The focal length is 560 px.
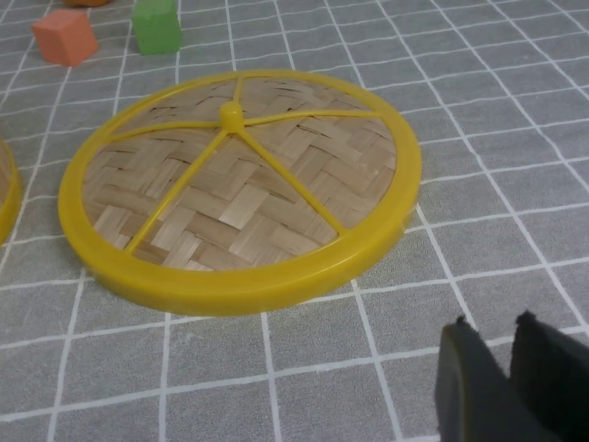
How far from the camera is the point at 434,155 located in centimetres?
36.6

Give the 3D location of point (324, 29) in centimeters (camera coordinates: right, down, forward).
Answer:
(2.7, -17.7, 51.9)

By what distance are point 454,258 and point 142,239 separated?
0.549ft

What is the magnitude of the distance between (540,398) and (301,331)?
0.18 meters

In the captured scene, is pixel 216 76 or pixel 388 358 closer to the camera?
pixel 388 358

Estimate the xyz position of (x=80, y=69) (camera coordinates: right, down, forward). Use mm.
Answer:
(-194, -137, 504)

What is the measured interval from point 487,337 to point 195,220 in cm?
15.7

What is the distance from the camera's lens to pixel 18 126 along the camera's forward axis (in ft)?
1.44

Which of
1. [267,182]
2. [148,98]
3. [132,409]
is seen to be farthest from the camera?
[148,98]

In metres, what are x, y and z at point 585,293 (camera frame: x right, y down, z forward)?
(0.141, 0.035, 0.276)

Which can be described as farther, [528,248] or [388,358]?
[528,248]

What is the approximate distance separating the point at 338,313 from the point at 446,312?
5.2 centimetres

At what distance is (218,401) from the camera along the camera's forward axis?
24.6cm

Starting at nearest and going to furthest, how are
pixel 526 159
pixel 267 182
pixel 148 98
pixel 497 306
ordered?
pixel 497 306, pixel 267 182, pixel 526 159, pixel 148 98

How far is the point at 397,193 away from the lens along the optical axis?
0.31m

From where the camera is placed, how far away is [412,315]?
0.895 ft

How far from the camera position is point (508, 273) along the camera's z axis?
0.29 m

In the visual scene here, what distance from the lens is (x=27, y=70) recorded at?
511mm

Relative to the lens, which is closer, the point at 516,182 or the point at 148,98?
the point at 516,182

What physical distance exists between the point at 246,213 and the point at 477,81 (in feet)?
0.76

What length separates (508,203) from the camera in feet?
1.07

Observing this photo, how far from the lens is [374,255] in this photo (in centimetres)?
29.4

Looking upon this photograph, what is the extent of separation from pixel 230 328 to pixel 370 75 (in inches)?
10.28
